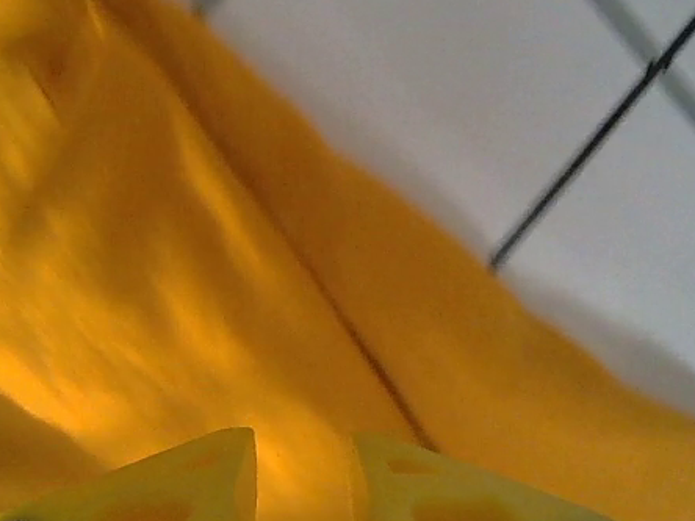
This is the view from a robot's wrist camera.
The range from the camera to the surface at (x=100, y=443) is 13.8 centimeters.
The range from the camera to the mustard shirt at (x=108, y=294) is 13.5 centimeters.
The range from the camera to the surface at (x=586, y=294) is 17.9 centimeters.
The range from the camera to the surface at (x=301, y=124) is 14.5 centimeters.
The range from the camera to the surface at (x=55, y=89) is 12.8 centimeters.
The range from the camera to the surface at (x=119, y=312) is 13.6 centimeters.
